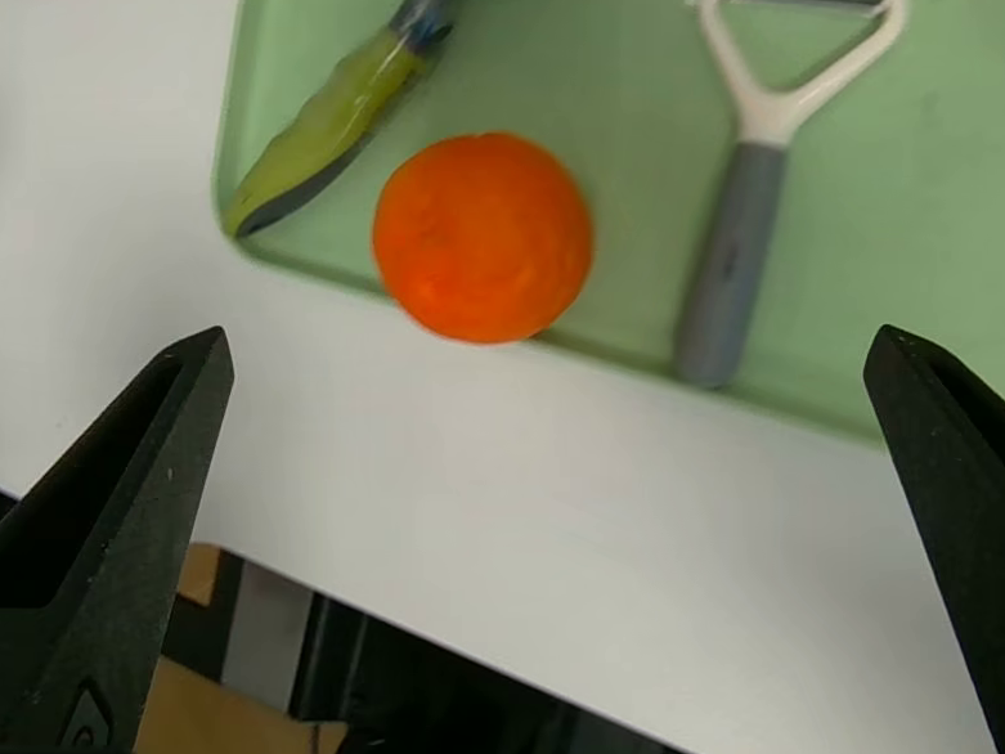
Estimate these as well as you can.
Question: From the camera's view, a person staring at the peeler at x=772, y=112 hears 'look at the orange at x=481, y=209'. Which way do they turn, right or left?
Answer: left

Question: If the orange at x=481, y=209 rolls and bumps the peeler, does the peeler get pushed left or right as the camera sees it?
Answer: right

